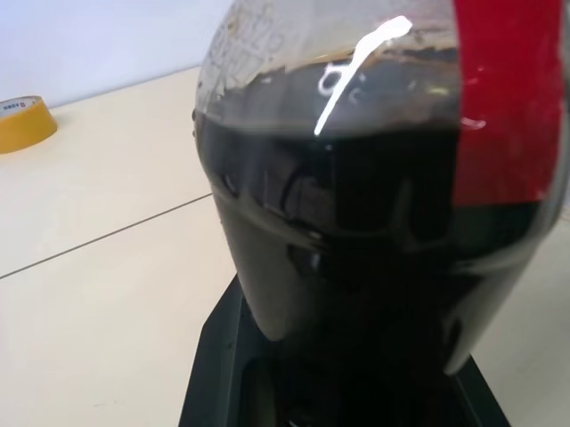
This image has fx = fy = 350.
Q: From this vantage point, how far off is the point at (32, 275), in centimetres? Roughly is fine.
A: 22 centimetres
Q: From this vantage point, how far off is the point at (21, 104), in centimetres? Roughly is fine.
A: 42 centimetres
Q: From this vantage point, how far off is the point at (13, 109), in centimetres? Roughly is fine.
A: 42 centimetres
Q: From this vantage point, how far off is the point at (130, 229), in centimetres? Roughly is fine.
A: 25 centimetres
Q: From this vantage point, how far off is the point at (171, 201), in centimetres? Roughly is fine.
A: 27 centimetres
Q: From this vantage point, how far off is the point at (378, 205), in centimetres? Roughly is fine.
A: 10 centimetres
